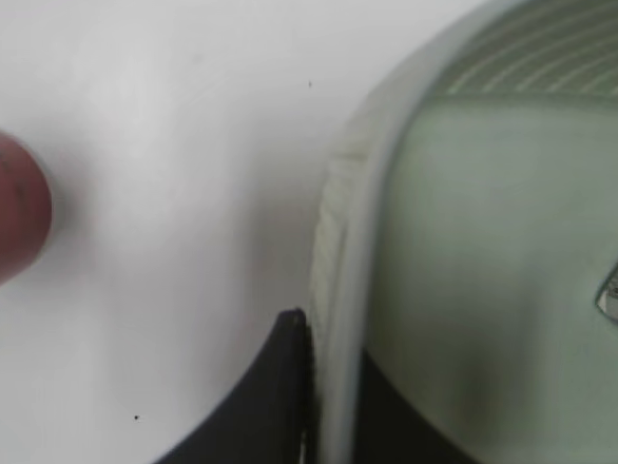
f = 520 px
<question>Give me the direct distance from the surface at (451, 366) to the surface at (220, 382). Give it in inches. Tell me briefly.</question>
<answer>Estimated: 3.5 in.</answer>
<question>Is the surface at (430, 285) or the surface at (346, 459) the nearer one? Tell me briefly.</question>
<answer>The surface at (346, 459), by the look of it.</answer>
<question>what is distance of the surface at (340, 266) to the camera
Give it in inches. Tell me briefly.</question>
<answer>7.4 in.</answer>
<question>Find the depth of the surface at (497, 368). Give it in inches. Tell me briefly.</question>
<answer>About 7.6 in.</answer>
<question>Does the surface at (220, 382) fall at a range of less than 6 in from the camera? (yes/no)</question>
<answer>No.</answer>
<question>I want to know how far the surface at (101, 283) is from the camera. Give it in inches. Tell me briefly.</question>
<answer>7.7 in.</answer>
